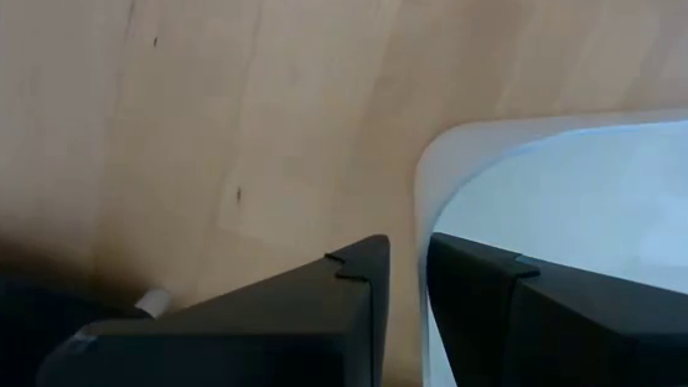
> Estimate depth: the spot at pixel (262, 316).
Roughly 0.044 meters
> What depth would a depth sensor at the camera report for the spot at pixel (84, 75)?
Roughly 0.148 meters
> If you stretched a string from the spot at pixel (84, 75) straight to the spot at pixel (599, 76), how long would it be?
Roughly 0.188 meters
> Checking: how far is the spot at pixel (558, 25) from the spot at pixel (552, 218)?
Roughly 0.073 meters
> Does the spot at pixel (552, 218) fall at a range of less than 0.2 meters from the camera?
Yes
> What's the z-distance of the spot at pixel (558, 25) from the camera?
Roughly 0.137 meters
